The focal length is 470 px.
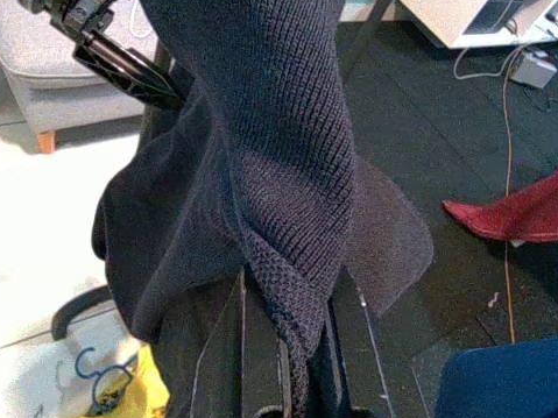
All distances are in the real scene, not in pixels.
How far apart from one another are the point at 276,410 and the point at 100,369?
89.3 cm

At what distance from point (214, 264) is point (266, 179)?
44 millimetres

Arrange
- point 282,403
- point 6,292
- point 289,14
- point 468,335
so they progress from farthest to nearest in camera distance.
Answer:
1. point 468,335
2. point 6,292
3. point 289,14
4. point 282,403

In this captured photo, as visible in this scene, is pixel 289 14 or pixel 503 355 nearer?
pixel 289 14

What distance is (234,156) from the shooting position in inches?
3.53

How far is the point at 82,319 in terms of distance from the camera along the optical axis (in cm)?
88.8

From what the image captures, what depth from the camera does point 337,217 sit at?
0.082 metres

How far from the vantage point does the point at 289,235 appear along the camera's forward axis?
8.0cm

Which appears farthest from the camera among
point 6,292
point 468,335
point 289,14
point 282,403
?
point 468,335

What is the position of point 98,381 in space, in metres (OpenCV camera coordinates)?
(-0.326, 0.311, 0.825)

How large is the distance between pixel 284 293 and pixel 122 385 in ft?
2.749

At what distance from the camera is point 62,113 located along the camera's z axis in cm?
91.9

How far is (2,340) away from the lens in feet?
2.701

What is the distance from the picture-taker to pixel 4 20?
795 mm

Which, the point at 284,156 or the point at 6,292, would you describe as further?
the point at 6,292

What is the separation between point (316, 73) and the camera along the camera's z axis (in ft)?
0.274

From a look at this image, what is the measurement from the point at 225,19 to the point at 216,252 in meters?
0.054

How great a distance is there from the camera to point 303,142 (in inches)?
3.28

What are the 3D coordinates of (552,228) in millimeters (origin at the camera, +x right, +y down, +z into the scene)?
(671, 48, 1202)

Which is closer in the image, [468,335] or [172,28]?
[172,28]

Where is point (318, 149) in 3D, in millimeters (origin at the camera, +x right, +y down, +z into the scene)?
(7, -10, 83)

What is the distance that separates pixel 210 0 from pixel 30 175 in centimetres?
107.2

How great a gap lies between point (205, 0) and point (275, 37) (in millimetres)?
21
